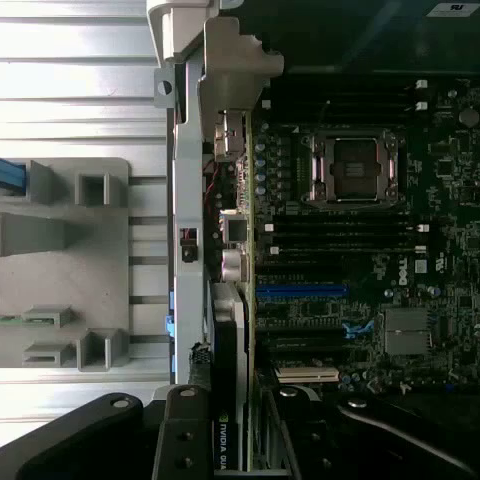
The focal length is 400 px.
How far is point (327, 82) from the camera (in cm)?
37.5
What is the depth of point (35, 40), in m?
0.389
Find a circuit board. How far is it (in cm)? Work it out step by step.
Pixel: (372, 219)
Endpoints: (371, 123), (382, 390)
Apparent size = √((382 - 371)² + (390 - 123)²) = 267 px
Physical size ≈ 26.2 cm
Depth = focal length × physical size / apparent size = 400 × 26.2 / 267 = 39.3 cm
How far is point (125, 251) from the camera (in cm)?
39.1
